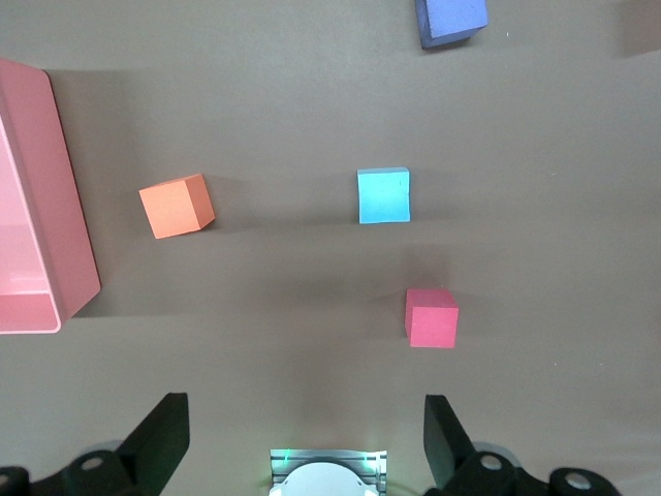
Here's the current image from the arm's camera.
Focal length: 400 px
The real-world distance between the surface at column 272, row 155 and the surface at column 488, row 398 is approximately 0.488 m.
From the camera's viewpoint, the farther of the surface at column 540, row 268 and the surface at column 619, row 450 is the surface at column 619, row 450.
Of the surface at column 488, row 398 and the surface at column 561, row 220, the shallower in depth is the surface at column 561, row 220.
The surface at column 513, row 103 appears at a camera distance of 0.484 m.
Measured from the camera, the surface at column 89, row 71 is 0.491 m away.
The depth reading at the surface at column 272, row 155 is 0.515 m.
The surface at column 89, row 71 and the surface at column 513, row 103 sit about 0.524 m from each other.
